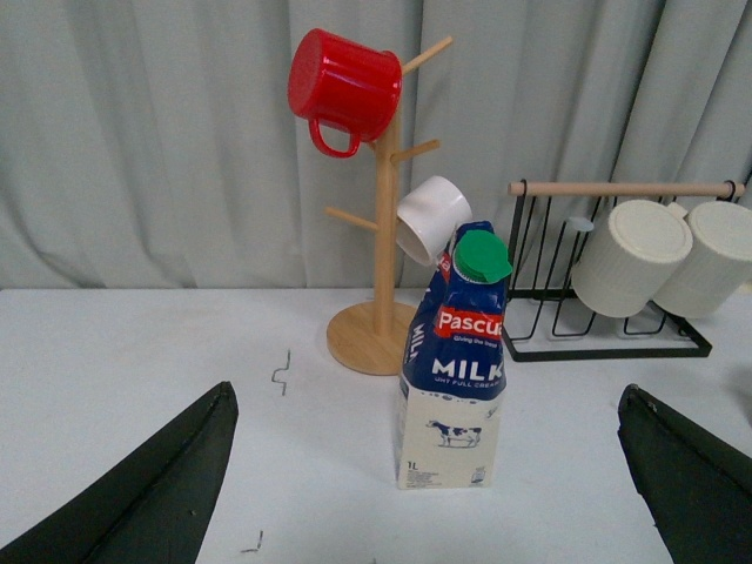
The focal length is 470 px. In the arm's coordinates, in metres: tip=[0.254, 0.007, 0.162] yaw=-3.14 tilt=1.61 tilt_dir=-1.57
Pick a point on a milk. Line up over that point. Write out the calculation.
Milk: at (455, 364)
Where the gripper would land: below the image
Offset right in the image ≈ 0.045 m
Offset up in the image ≈ 0.153 m
Image right, in the arm's axes = (cos(yaw), sin(yaw)) = (cos(-3.14), sin(-3.14)) = (-1.000, -0.002)
Image up, in the arm's axes = (-sin(yaw), cos(yaw)) = (0.002, -1.000)
Move = offset right × image right + offset up × image up = 0.045 × (-1.000, -0.002) + 0.153 × (0.002, -1.000) = (-0.045, -0.153) m
Goal = tip + move = (0.254, 0.007) + (-0.045, -0.153) = (0.209, -0.146) m
Distance to move = √((-0.045)² + (-0.153)²) = 0.159 m
Lined up already (within 0.02 m)? 0.159 ≥ 0.02, so no
